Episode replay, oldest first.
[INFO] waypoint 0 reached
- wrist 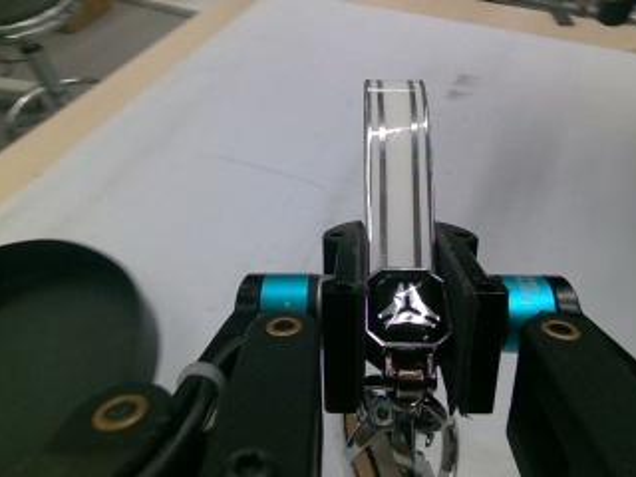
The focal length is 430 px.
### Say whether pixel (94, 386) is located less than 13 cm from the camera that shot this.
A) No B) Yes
A

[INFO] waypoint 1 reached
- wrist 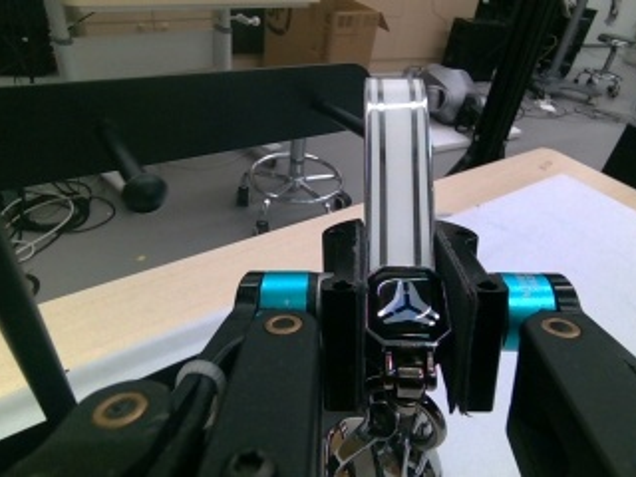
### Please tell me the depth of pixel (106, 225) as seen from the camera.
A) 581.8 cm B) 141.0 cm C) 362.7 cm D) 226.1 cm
B

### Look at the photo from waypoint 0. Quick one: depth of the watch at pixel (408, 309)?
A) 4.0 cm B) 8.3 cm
B

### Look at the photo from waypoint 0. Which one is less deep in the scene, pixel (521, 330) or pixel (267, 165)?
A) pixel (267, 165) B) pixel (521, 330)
B

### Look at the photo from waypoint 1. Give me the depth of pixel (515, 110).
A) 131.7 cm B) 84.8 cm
A

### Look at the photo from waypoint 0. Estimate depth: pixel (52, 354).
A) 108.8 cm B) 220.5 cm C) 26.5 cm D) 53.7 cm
C

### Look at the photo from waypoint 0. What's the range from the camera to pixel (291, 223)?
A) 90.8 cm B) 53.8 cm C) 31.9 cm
C

